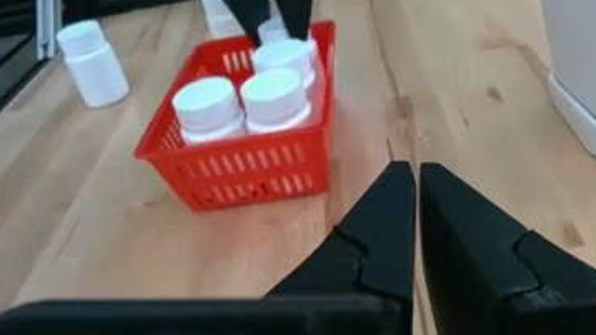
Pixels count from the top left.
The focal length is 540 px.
Prompt: Does the bottle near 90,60 measure narrower than 2 centimeters? Yes or no?
Response: No.

Prompt: When the basket near 250,169 is moved over to the bottle, does it end up farther from the camera or closer to it?
Response: Farther.

Prompt: To reach the bottle, does the basket near 250,169 need to go left or right, judging by the image?
Response: Left.

Prompt: Relative to the photo, should the basket near 250,169 be pushed down or up so it arrives at the bottle?
Response: Up.

